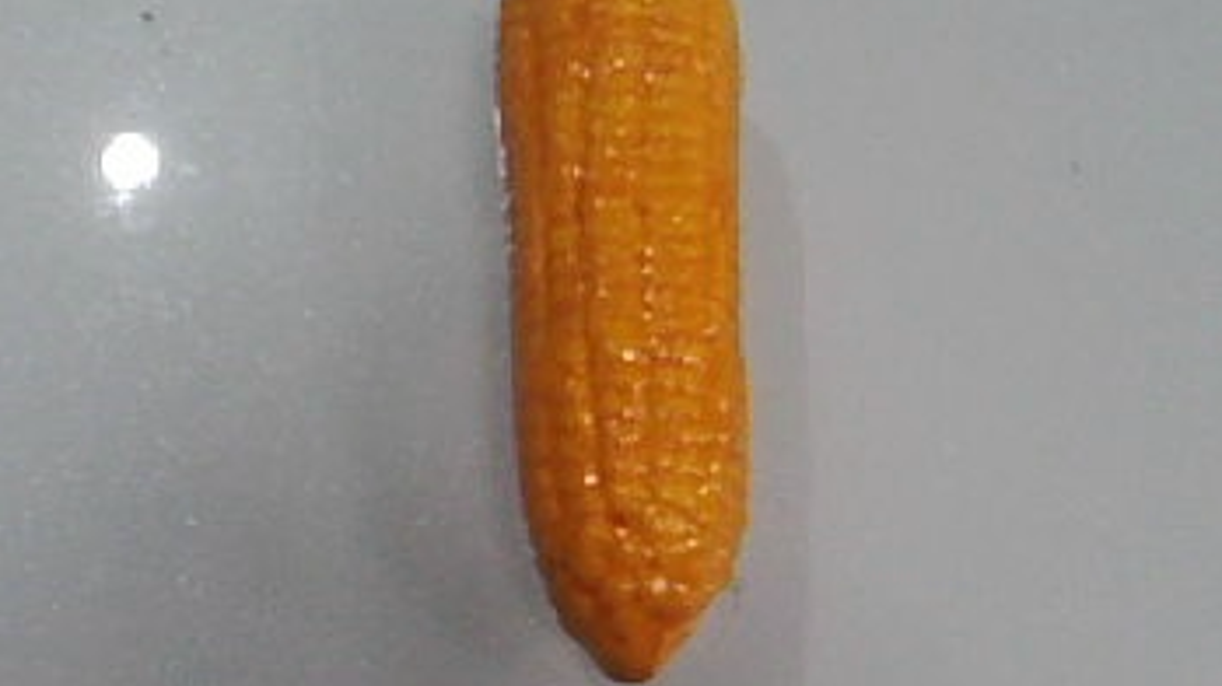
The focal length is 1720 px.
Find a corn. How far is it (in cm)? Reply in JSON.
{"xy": [621, 68], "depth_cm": 29.0}
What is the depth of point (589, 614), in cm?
27.6
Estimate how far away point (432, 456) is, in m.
0.32
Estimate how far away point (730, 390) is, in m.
0.28
